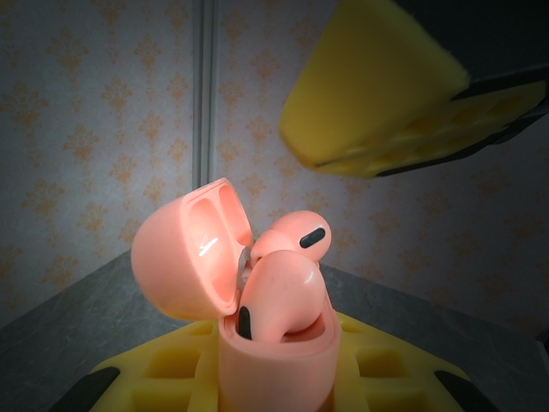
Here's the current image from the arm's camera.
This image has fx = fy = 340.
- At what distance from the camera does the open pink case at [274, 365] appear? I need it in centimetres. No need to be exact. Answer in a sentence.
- It's about 5 cm away.
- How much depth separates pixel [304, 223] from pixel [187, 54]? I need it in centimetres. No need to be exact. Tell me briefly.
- 56 cm more distance.
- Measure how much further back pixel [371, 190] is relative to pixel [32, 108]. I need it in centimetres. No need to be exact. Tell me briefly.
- 22 cm farther.
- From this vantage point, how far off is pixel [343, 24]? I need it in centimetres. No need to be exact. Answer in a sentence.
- It's 7 cm away.
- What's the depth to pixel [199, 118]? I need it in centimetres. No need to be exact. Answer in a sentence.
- It's roughly 70 cm from the lens.
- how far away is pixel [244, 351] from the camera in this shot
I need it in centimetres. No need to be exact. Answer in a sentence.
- Its depth is about 5 cm.
